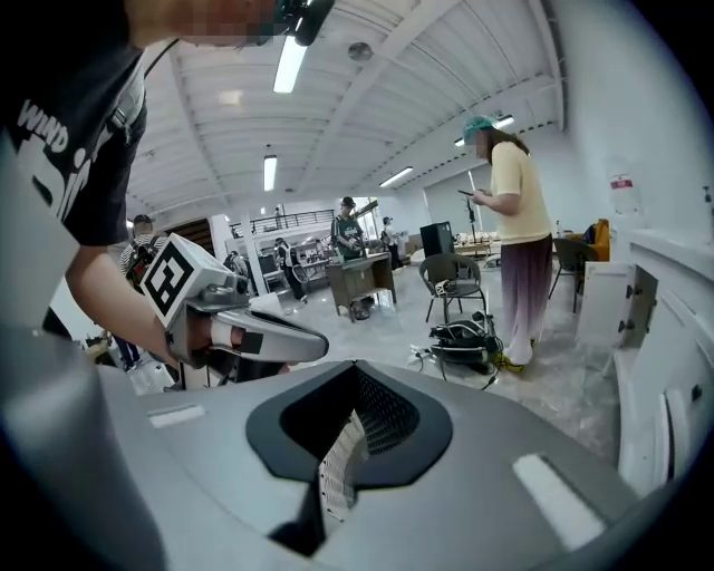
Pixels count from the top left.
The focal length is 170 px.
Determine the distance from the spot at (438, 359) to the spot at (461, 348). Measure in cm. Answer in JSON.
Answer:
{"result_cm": 29.2}
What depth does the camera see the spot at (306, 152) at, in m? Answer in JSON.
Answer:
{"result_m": 2.543}
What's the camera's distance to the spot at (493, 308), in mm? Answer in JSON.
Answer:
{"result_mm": 1477}
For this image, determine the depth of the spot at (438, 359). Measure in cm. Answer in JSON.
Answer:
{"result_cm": 105.9}
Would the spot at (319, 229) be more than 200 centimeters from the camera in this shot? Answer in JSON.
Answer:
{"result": true}
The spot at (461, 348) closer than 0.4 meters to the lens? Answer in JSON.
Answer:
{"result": false}
